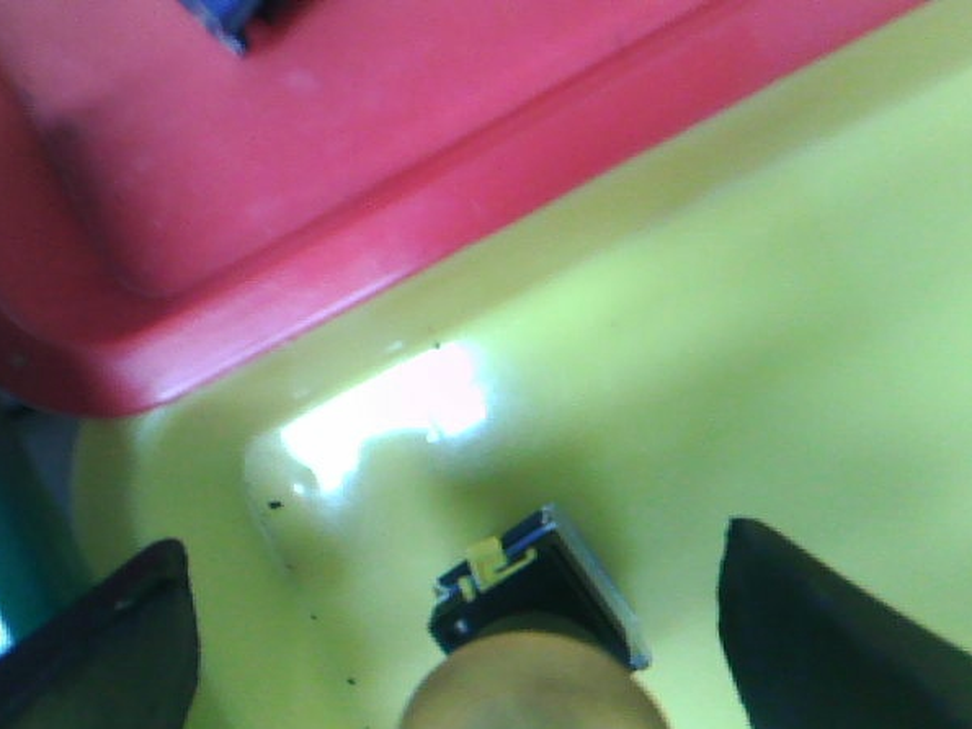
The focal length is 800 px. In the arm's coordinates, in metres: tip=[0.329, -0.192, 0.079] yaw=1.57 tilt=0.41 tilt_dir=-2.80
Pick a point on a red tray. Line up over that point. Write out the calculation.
Red tray: at (157, 205)
Going straight down, the gripper lands at: (490, 544)
Offset right in the picture ≈ -0.077 m
Offset up in the picture ≈ 0.075 m
Picture right, in the arm's axes = (cos(yaw), sin(yaw)) = (cos(1.57), sin(1.57)) = (0.001, 1.000)
Picture up, in the arm's axes = (-sin(yaw), cos(yaw)) = (-1.000, 0.001)
Move = offset right × picture right + offset up × picture up = -0.077 × (0.001, 1.000) + 0.075 × (-1.000, 0.001) = (-0.075, -0.077) m
Target = tip + move = (0.329, -0.192) + (-0.075, -0.077) = (0.254, -0.269) m
Length of the move = √((-0.075)² + (-0.077)²) = 0.107 m
Lined up to begin with (within 0.02 m)? 0.107 ≥ 0.02, so no
